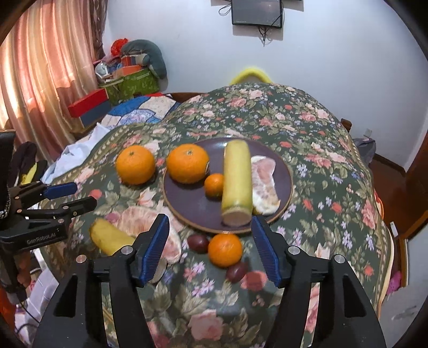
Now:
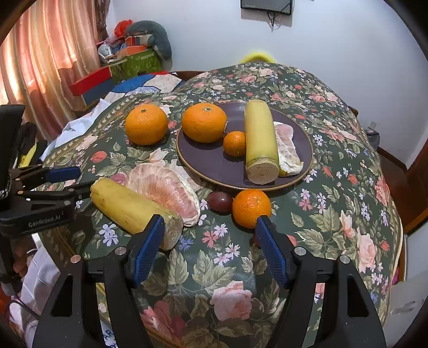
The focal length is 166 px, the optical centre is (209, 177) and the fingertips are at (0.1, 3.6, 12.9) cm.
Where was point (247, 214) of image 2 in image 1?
[219, 256]
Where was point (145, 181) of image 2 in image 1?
[135, 222]
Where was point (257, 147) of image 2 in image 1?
[231, 195]
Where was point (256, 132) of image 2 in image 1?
[231, 179]
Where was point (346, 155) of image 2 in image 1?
[330, 183]
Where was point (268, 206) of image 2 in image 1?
[238, 249]
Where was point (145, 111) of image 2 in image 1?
[133, 154]
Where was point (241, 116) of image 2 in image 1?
[223, 156]
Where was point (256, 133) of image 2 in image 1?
[231, 180]
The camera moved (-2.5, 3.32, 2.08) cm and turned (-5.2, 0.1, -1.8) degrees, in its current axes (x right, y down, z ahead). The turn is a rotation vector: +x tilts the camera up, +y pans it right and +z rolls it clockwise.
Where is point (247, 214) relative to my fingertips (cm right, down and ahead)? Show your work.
Same point in image 1: (219, 256)
Lens distortion: small
Corrected for the turn = (219, 256) rotated by (5.2, -0.1, 1.8) degrees = (216, 238)
Shift in x = 216 - 247 = -31 px
Pixels from centre = 216 - 209 = 7 px
Depth = (focal length * move right - pixels from centre * move ahead) / shift = (166 * (-2.5) - 7 * 2.08) / (-31) = (-415 - 14.56) / (-31) = -429.56 / (-31) = 13.9 cm
Right of the camera ~ 3.4 cm
Down from the camera ~ 3.2 cm
Offset = (right, down, depth) - fingertips = (3.4, 3.2, 13.9) - (0.1, 3.6, 12.9) = (3.3, -0.4, 1.0) cm
Between the fingers? maybe
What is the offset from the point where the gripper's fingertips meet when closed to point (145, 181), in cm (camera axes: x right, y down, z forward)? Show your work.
Same point in image 1: (135, 222)
Lens distortion: too large to triangulate
Estimated depth ~ 17.1 cm
Right of the camera ~ -7.0 cm
Down from the camera ~ 0.4 cm
Offset = (right, down, depth) - fingertips = (-7.0, 0.4, 17.1) - (0.1, 3.6, 12.9) = (-7.1, -3.2, 4.2) cm
Between the fingers? no
